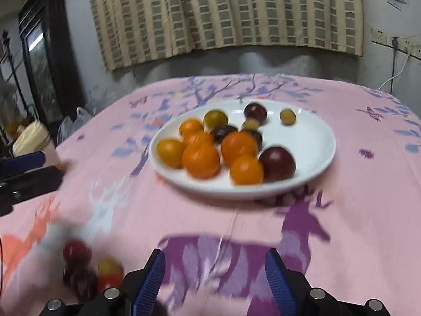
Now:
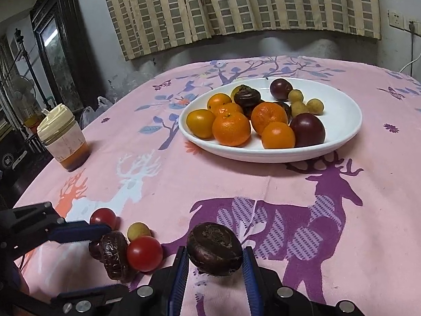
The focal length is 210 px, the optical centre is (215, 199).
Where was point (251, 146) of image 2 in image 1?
[220, 178]
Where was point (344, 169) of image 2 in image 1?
[313, 201]
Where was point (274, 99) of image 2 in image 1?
[247, 126]
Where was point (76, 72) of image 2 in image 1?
[57, 81]
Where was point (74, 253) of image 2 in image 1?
[49, 283]
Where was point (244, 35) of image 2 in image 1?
[225, 50]
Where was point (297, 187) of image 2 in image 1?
[263, 222]
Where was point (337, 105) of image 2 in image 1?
[311, 132]
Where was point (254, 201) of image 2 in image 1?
[219, 239]
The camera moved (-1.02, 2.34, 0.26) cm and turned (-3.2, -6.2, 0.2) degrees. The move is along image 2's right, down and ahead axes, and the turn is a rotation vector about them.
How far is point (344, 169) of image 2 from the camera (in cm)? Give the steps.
Match in image 1: (313, 201)
Lens distortion: too large to triangulate
Depth ≈ 18.9 cm
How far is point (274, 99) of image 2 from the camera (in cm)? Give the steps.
Match in image 1: (247, 126)
Lens distortion: too large to triangulate
Depth ≈ 32.0 cm
